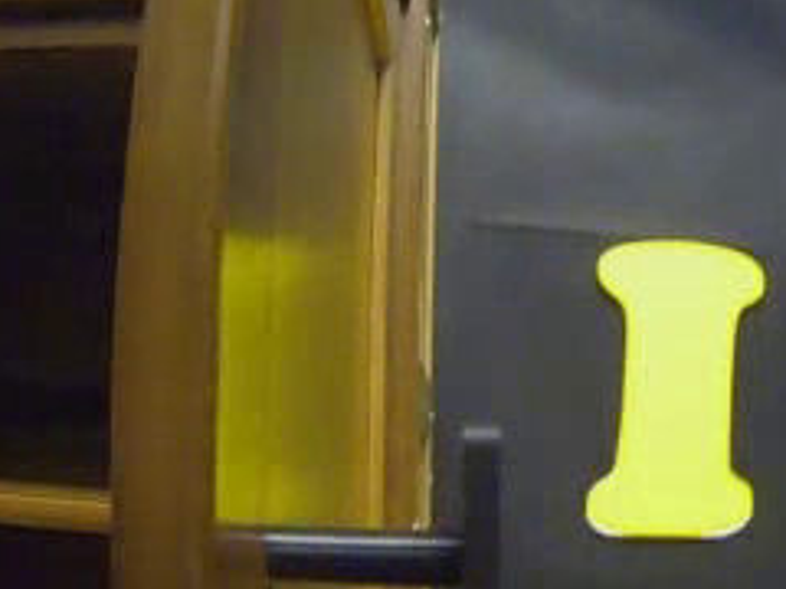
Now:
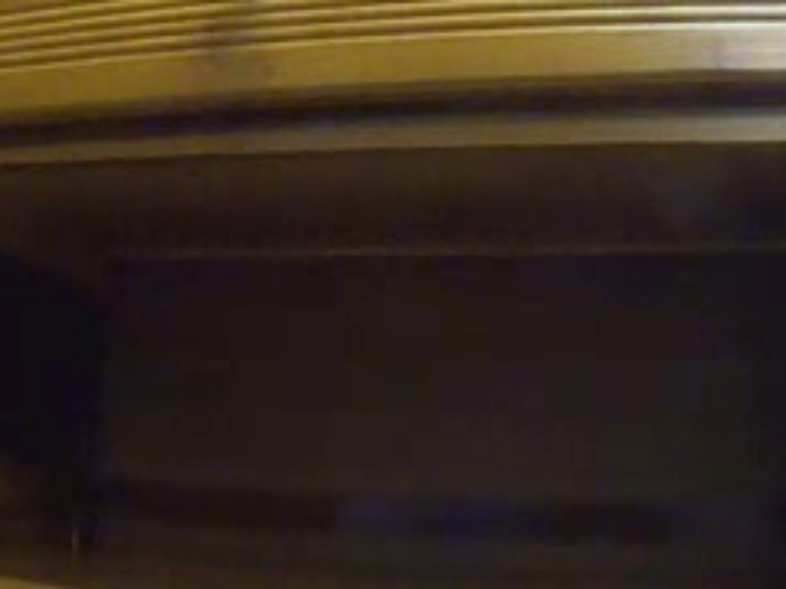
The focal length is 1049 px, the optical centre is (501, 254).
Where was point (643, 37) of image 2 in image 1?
out of view
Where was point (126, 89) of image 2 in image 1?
out of view
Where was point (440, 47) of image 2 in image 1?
out of view
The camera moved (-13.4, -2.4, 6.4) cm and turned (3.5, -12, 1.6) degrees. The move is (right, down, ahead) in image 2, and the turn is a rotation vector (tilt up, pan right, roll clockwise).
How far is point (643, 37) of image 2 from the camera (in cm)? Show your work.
Same point in image 1: out of view, so can't triangulate
Depth ≈ 37.3 cm
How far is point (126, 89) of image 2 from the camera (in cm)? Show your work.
Same point in image 1: out of view, so can't triangulate
Depth ≈ 39.8 cm
